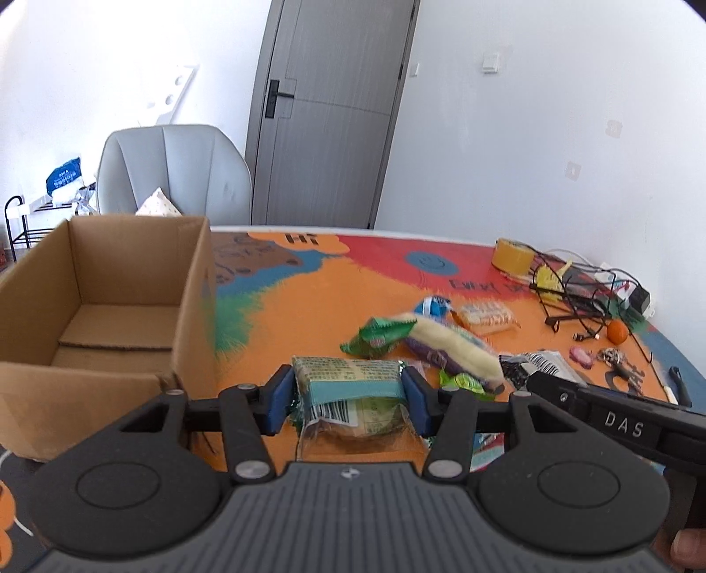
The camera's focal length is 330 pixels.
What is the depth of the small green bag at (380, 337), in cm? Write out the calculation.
True size ≈ 3.2 cm
Opposite edges: (367, 322), (391, 350)
Size in pixels = √((391 − 367)² + (350 − 322)²) = 37 px
Depth = focal length × true size ÷ size in pixels = 330 × 3.2 ÷ 37 = 28.5 cm
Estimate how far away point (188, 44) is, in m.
1.19
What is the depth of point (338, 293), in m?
0.39
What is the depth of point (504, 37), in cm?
87.0
